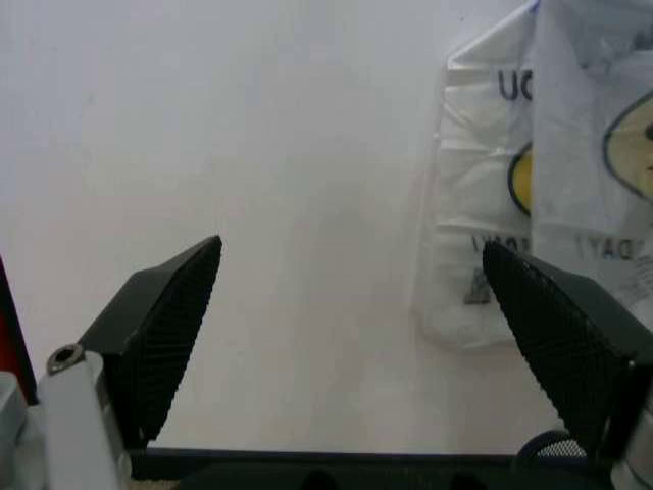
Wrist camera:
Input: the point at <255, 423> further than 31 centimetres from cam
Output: Yes.
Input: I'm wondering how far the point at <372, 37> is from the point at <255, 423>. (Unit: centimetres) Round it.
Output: 53 centimetres.
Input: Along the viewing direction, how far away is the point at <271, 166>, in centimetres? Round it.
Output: 50 centimetres.
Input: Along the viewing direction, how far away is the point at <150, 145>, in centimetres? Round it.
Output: 48 centimetres.
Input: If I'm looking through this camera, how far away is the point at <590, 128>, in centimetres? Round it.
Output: 42 centimetres.
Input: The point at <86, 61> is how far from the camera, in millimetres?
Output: 440 millimetres.
